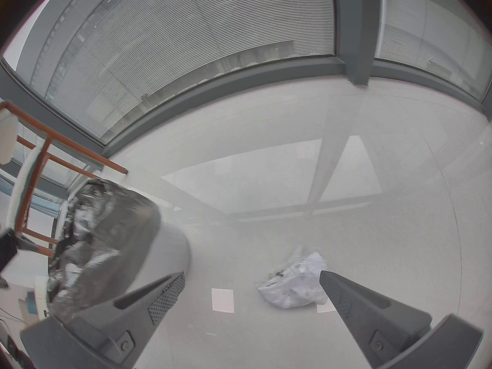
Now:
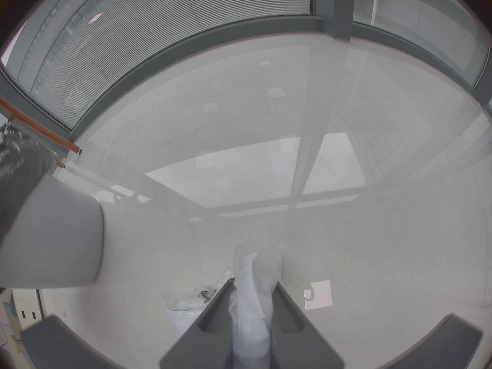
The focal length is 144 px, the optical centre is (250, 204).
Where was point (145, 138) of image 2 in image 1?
[221, 181]
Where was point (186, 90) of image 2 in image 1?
[247, 141]
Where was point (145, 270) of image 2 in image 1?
[238, 275]
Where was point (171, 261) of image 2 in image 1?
[259, 268]
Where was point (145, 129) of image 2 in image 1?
[218, 172]
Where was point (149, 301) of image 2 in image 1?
[240, 293]
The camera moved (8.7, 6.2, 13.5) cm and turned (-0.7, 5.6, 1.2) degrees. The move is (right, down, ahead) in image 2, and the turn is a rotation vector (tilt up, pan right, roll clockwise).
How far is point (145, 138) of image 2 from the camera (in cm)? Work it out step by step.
Match in image 1: (221, 181)
Lens distortion: too large to triangulate
Depth by eye ≈ 22.0 cm
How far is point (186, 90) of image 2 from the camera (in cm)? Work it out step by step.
Match in image 1: (247, 141)
Lens distortion: too large to triangulate
Depth by eye ≈ 23.9 cm
